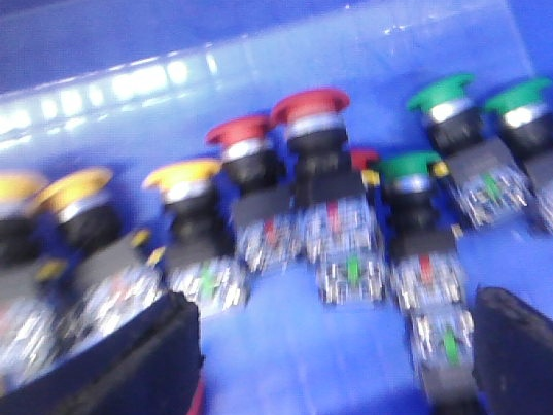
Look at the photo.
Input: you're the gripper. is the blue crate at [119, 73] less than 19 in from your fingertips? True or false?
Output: true
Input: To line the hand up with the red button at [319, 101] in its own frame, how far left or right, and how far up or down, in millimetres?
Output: left 3, then up 37
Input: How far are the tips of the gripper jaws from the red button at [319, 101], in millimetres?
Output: 141
